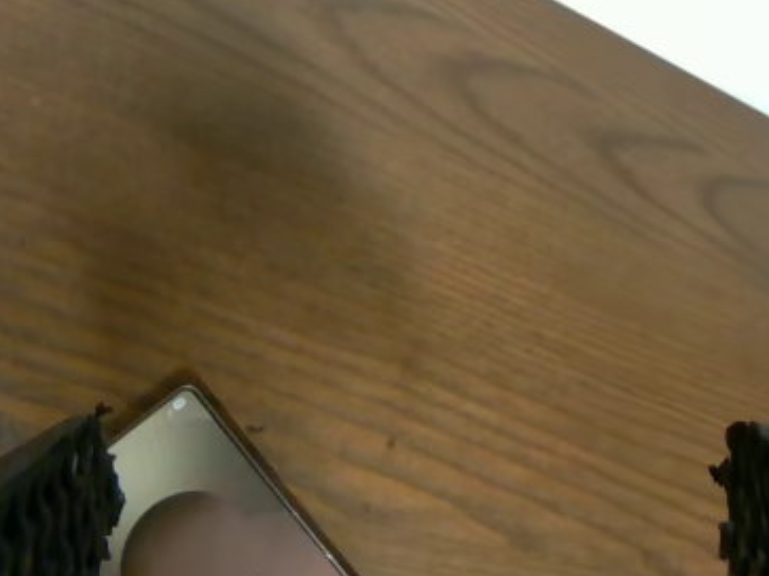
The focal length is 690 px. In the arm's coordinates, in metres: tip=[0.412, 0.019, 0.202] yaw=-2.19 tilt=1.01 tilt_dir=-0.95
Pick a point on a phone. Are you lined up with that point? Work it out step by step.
Phone: at (212, 536)
Where the gripper would land, going straight down: (180, 522)
Offset right in the image ≈ 0.013 m
Offset up in the image ≈ -0.005 m
Image right, in the arm's axes = (cos(yaw), sin(yaw)) = (cos(-2.19), sin(-2.19)) = (-0.580, -0.814)
Image up, in the arm's axes = (-sin(yaw), cos(yaw)) = (0.814, -0.580)
Move = offset right × image right + offset up × image up = 0.013 × (-0.580, -0.814) + (-0.005) × (0.814, -0.580) = (-0.012, -0.008) m
New position = tip + move = (0.412, 0.019) + (-0.012, -0.008) = (0.400, 0.011) m
Length of the move = √((-0.012)² + (-0.008)²) = 0.014 m
Lined up (within 0.02 m)? 0.014 < 0.02, so yes
